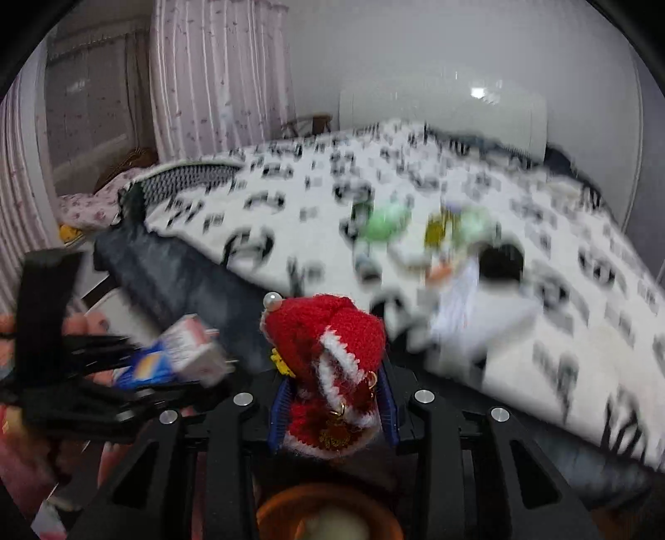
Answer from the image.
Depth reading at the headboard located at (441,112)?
152.9 cm
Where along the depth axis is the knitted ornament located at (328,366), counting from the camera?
10.3 cm
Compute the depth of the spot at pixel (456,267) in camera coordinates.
28.5 cm
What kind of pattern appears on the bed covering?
Black markings on white
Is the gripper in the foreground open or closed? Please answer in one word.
Closed
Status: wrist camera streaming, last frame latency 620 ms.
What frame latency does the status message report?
The reported frame latency is 620 ms.
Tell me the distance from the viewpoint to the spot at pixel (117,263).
51.7 cm
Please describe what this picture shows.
A gripper holds a small red and white knitted item in front of a bed with assorted objects scattered on it, while another dark gripper device is visible at the left.
